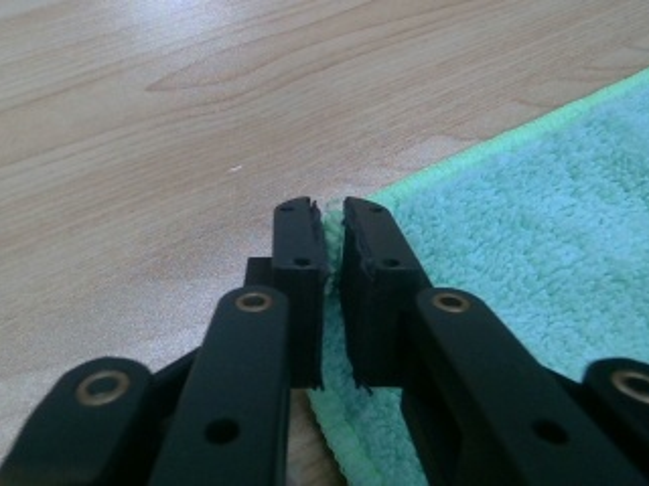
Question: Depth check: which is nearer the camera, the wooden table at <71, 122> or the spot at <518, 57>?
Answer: the wooden table at <71, 122>

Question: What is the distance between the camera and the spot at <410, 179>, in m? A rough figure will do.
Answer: ~0.13 m

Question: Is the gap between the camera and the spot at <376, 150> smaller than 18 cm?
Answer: yes

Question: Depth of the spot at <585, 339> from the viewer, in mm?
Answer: ~100 mm

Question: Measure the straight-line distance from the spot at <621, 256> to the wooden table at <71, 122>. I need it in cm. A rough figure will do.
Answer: ~15 cm

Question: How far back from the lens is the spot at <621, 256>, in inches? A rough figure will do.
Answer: ~4 in

